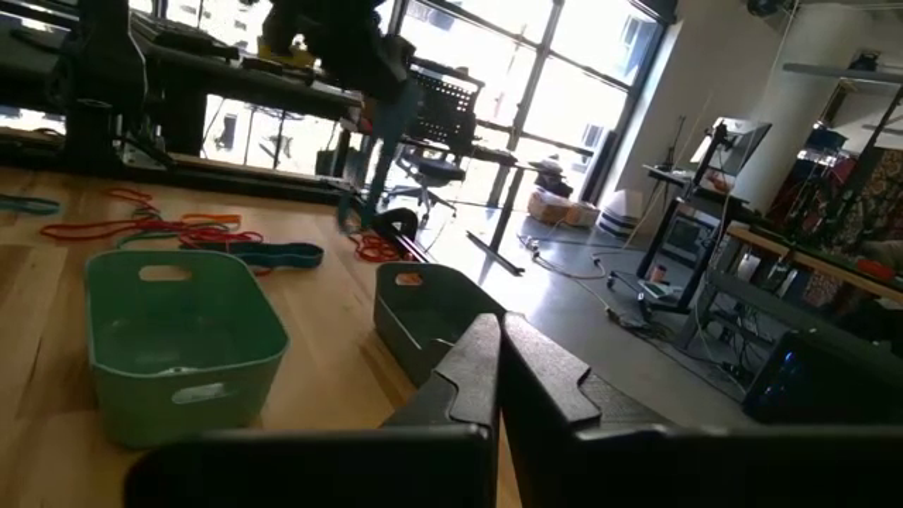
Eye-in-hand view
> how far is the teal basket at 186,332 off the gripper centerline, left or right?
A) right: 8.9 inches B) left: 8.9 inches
B) left: 8.9 inches
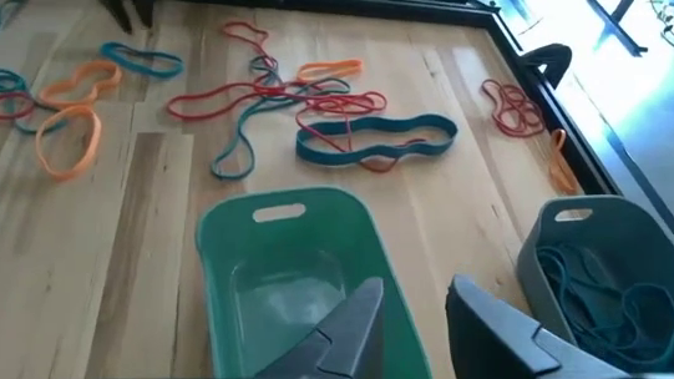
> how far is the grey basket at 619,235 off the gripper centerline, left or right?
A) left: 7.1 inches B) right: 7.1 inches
B) right: 7.1 inches
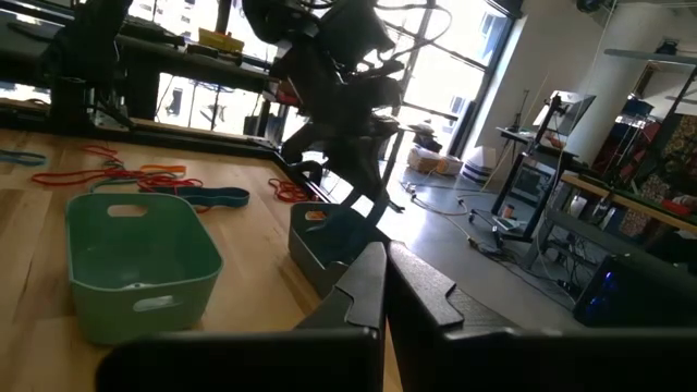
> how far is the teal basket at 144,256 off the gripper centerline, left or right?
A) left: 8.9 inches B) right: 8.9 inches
A) left: 8.9 inches
